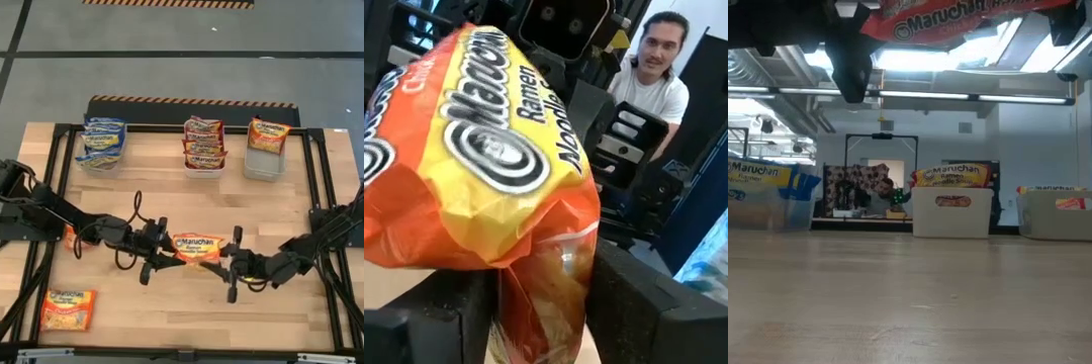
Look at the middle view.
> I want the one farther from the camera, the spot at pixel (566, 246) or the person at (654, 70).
Farther: the person at (654, 70)
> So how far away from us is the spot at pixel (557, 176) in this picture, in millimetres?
The spot at pixel (557, 176) sits about 78 millimetres away.
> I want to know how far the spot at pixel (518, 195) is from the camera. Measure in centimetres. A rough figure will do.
7 centimetres or so.
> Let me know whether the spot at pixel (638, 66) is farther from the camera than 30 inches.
Yes
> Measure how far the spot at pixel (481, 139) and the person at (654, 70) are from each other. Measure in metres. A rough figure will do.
About 1.33 metres apart.
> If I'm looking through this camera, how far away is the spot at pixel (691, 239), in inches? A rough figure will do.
Roughly 106 inches.
